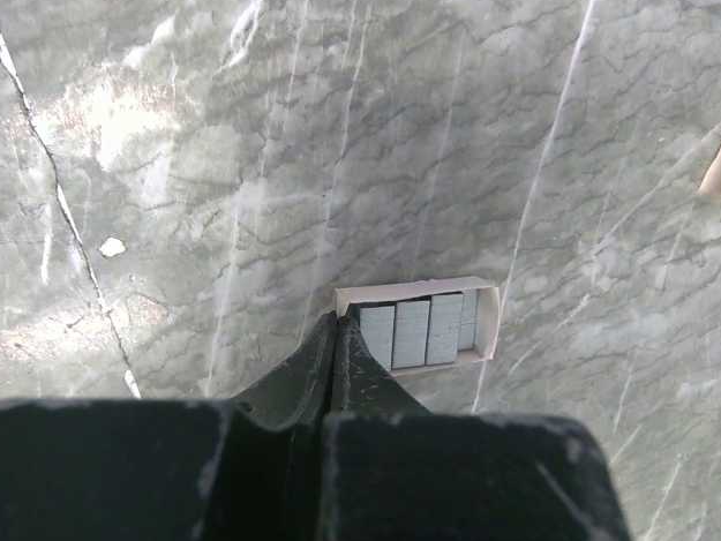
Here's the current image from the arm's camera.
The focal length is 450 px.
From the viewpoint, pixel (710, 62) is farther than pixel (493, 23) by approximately 0.023 meters.
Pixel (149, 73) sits 0.128 meters from the camera.
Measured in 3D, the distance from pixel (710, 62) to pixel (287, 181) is 0.165 meters.
